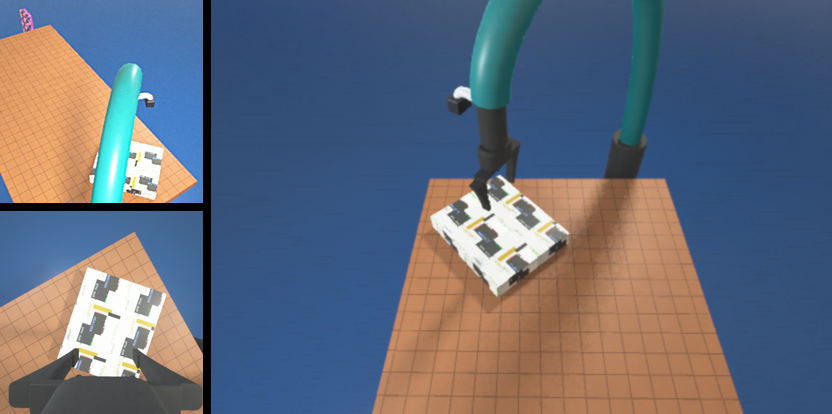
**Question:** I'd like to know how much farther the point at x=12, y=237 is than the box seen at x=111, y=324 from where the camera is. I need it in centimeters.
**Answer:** By about 85.9 centimeters.

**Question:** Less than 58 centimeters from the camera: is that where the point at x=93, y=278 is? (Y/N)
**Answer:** Y

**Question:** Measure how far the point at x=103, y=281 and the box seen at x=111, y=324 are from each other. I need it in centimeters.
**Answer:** approx 9.8 centimeters

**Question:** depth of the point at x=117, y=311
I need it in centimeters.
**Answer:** Roughly 27.1 centimeters.

